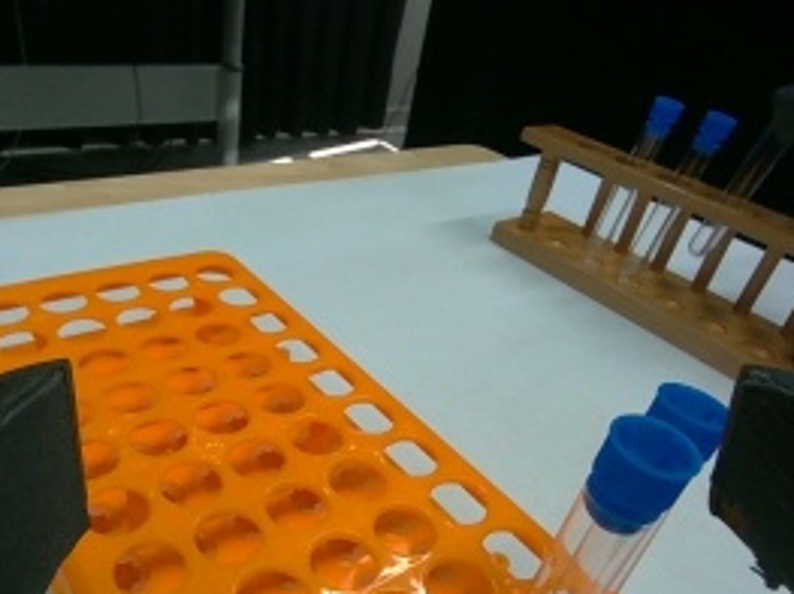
Which one is deeper in the image, the orange plastic rack located at 294,580 or the wooden tube rack located at 704,324? the wooden tube rack
how far is it the orange plastic rack located at 294,580 to the blue cap located at 647,459 9.4 cm
Give me the longest visible dimension of the blue cap located at 647,459. 2.2 cm
